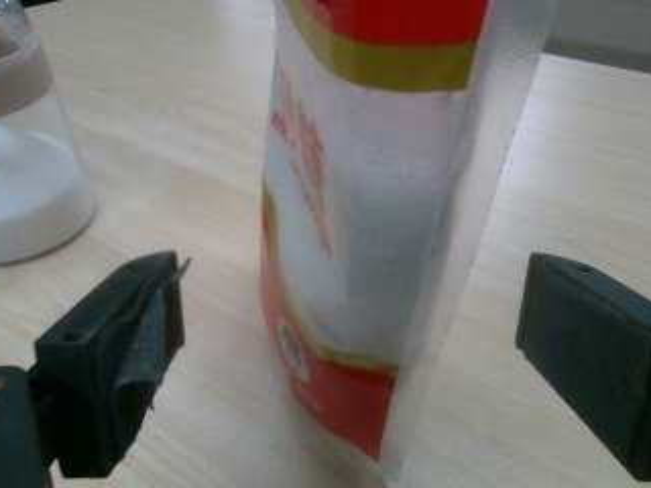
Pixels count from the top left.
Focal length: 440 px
From the camera's point of view, is the spot at (424, 149) or the spot at (190, 165) farther away? Return JSON.
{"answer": "spot at (190, 165)"}

The spot at (560, 131) to the spot at (649, 145), how far, in cm? Round it. Return JSON.
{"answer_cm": 6}

Okay, the spot at (649, 145) versus the spot at (188, 224): which one's closer to the camera? Return JSON.
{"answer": "spot at (188, 224)"}

How much depth separates the spot at (9, 242) from the spot at (202, 143), in cm? Round it. Return JSON.
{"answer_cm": 10}

Measure how far the spot at (202, 143) and the spot at (190, 165) are from each other. In cm, please. Round it. Return JSON.
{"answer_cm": 3}

So how far away from us is the spot at (560, 131) in this picture, in cm? Round it. Return JSON.
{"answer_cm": 34}

